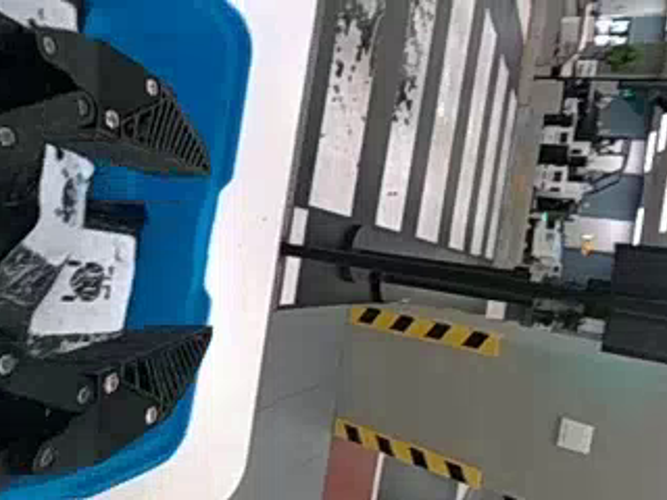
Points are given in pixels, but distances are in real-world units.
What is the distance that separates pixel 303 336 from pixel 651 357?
1.354 metres

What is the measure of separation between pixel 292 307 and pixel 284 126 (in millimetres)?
1529

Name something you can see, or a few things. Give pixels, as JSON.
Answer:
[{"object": "white-labelled packet", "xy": [90, 284]}]

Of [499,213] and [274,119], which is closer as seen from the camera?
[274,119]

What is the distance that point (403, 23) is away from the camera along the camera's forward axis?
8.359 ft

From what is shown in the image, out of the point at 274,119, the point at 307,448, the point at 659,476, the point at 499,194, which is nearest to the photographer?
the point at 274,119

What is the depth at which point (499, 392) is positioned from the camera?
2.061 m

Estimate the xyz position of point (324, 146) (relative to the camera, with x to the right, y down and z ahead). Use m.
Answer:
(-0.039, -0.459, 2.015)

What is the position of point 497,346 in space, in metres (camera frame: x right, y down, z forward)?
(0.762, 0.451, 2.064)

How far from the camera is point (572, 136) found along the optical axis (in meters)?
8.460

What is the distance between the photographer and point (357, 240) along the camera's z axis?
237.1cm

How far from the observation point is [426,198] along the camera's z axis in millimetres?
3331

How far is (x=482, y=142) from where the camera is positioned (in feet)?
15.328

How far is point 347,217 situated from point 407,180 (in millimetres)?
811

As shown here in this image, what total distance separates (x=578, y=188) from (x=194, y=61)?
10.111 m

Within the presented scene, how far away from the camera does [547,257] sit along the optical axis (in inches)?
339.82

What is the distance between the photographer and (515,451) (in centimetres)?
200.3
